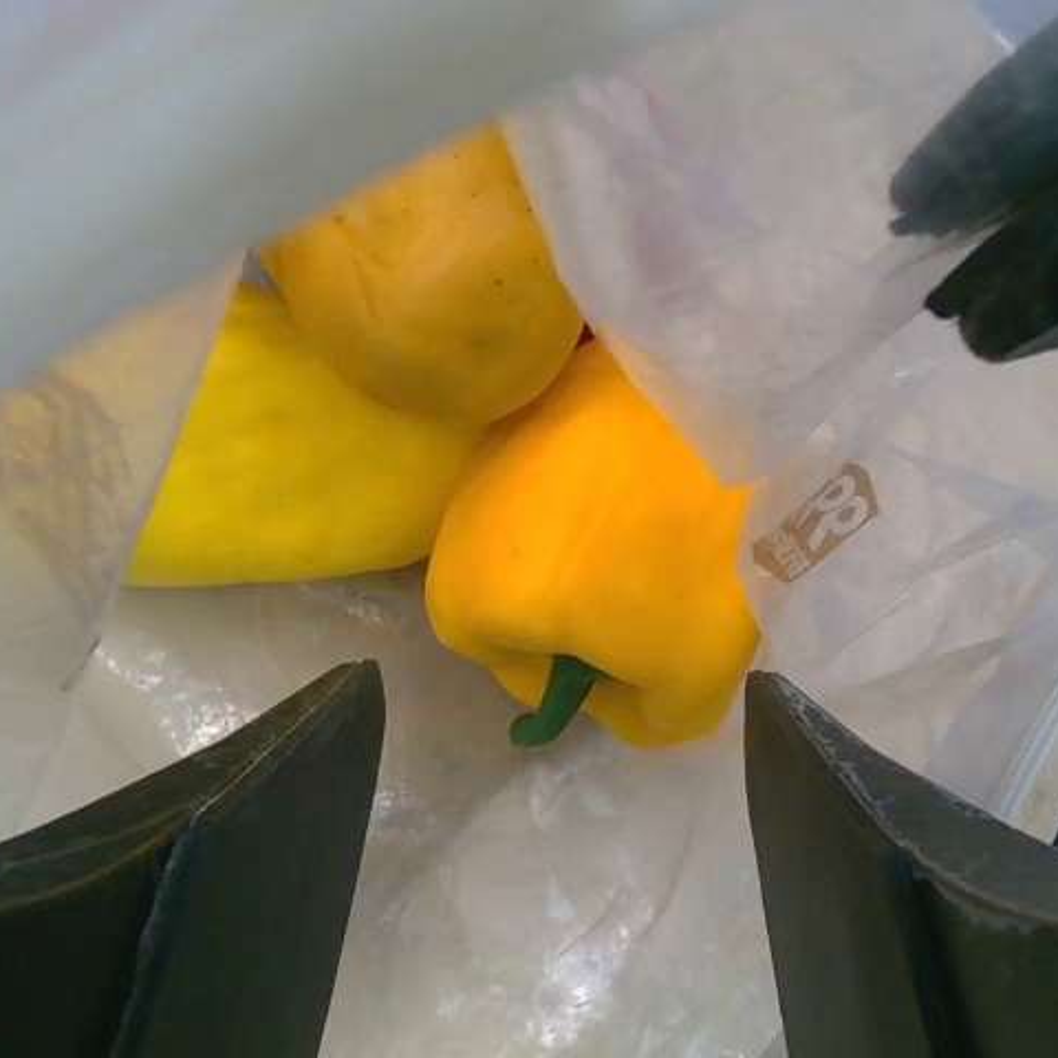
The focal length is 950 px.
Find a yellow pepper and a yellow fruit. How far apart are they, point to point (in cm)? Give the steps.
Yellow pepper: pixel (585, 589), depth ≈ 17.2 cm
Yellow fruit: pixel (311, 474), depth ≈ 18.7 cm
Offset in the image plane ≈ 5.8 cm
Depth offset = 18.7 - 17.2 = 1.5 cm
Straight-line distance = √(offset in the image plane² + depth offset²) = √(5.8² + 1.5²) = 6.0 cm
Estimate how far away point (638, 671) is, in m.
0.178
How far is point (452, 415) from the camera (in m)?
0.174
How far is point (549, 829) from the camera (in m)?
0.230
